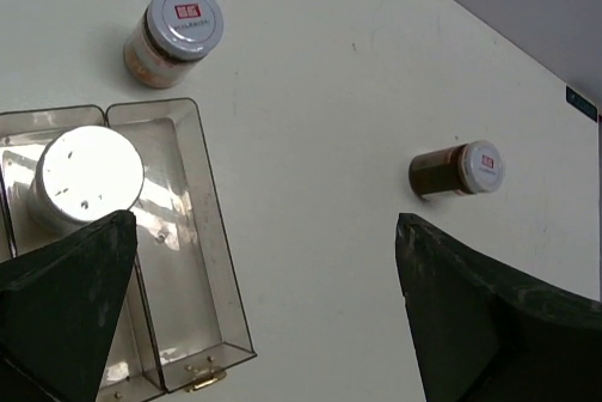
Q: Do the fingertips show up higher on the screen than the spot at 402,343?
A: yes
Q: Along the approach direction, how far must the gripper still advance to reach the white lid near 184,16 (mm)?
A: around 249 millimetres
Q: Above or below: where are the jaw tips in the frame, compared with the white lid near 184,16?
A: below
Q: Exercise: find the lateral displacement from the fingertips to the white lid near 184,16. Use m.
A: left 0.073 metres
